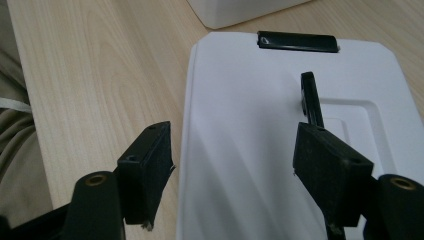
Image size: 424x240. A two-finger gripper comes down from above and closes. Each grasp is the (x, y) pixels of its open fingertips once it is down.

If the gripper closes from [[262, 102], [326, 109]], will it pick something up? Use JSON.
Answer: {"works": true}

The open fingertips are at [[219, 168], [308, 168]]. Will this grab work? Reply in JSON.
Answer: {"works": false, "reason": "misses"}

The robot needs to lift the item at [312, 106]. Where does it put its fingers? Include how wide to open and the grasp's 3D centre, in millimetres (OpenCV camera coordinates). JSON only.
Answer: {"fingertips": [[256, 119], [332, 106]], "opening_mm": 56, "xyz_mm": [58, -5, 149]}

